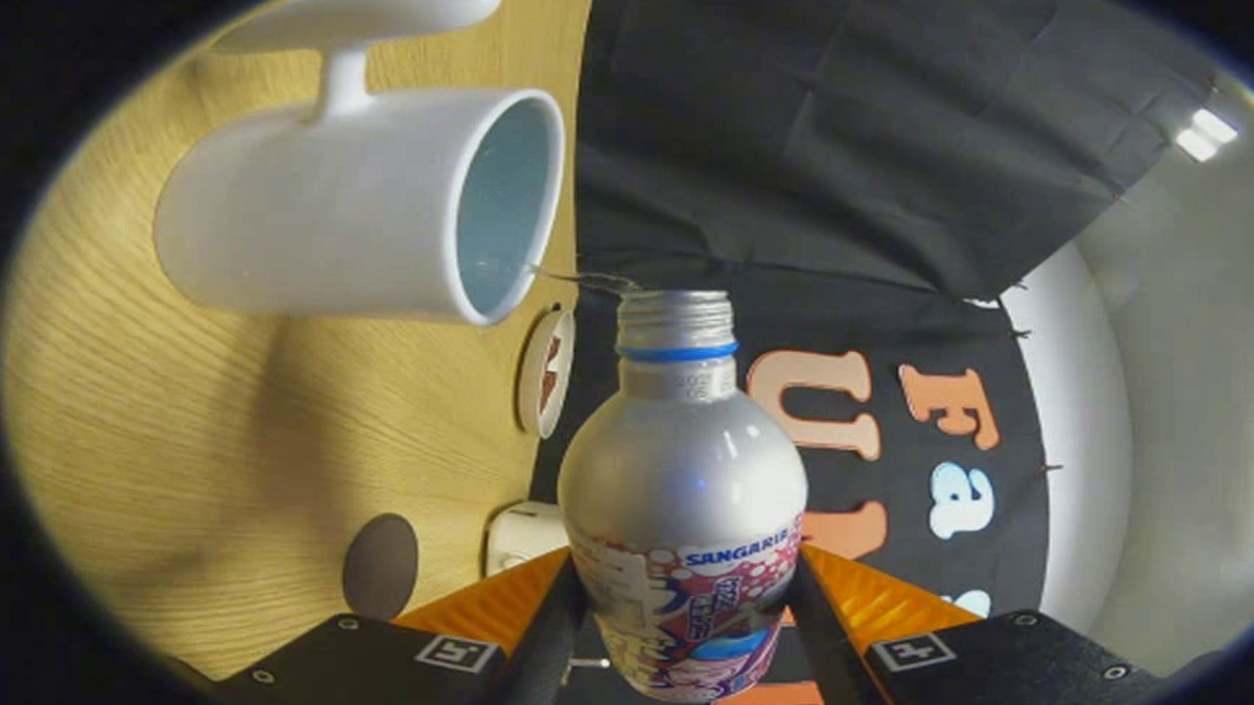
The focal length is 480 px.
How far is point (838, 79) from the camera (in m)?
0.559
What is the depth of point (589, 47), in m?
0.532
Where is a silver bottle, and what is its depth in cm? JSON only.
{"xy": [684, 484], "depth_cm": 9.8}
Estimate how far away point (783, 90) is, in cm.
59.9
